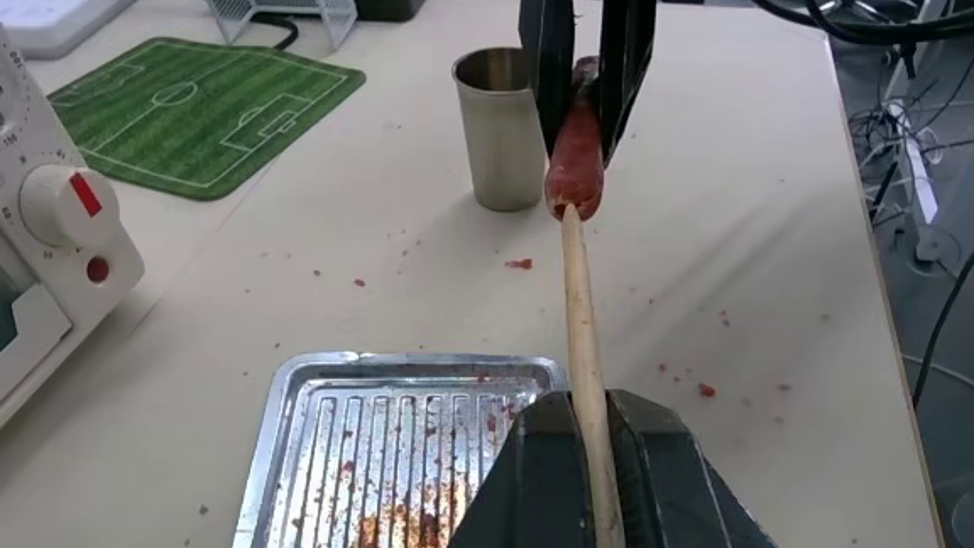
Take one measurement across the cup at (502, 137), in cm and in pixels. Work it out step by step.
True size: about 9.5 cm
Endpoints: (486, 49), (517, 211)
Apparent size = sqrt((517 - 486)^2 + (211 - 49)^2) = 165 px
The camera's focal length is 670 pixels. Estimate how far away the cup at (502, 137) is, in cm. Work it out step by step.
Distance from the camera = focal length * true size / apparent size = 670 * 9.5 / 165 = 38.6 cm
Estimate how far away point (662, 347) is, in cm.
33.4
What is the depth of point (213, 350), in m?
0.34
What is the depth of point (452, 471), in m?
0.28
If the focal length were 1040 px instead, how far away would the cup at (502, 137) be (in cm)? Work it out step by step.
Distance from the camera = focal length * true size / apparent size = 1040 * 9.5 / 165 = 59.9 cm
